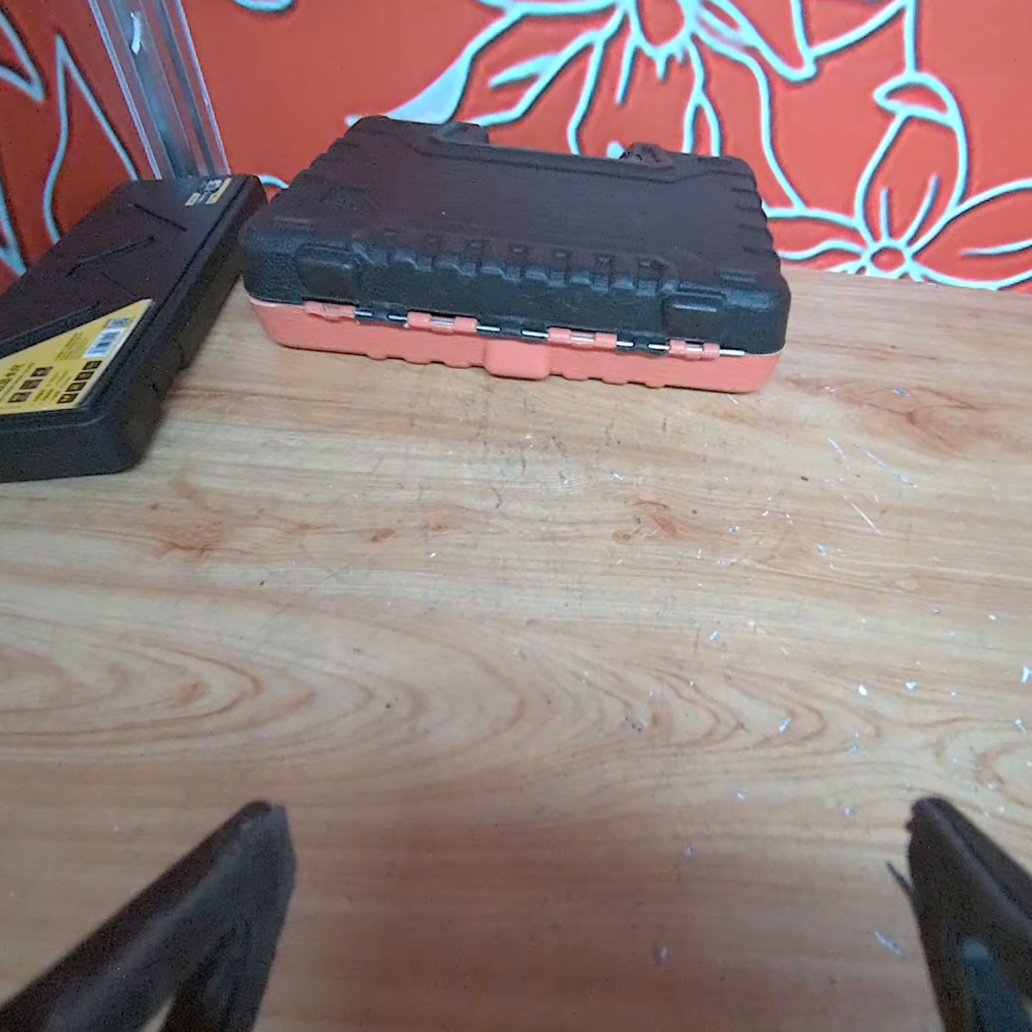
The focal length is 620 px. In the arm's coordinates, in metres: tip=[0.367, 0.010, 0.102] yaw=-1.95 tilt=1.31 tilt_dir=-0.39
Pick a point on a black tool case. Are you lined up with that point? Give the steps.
Black tool case: pixel (37, 399)
Spot straight below the gripper: (574, 980)
Gap right in the picture ≈ -0.220 m
Gap up in the picture ≈ 0.165 m
Picture right, in the arm's axes = (cos(yaw), sin(yaw)) = (cos(-1.95), sin(-1.95)) = (-0.370, -0.929)
Picture up, in the arm's axes = (-sin(yaw), cos(yaw)) = (0.929, -0.370)
Move = gap right × picture right + gap up × picture up = -0.220 × (-0.370, -0.929) + 0.165 × (0.929, -0.370) = (0.235, 0.143) m
New position = tip + move = (0.367, 0.010) + (0.235, 0.143) = (0.602, 0.153) m
Distance to move = √(0.235² + 0.143²) = 0.275 m
Lined up (within 0.02 m)? 0.275 ≥ 0.02, so no
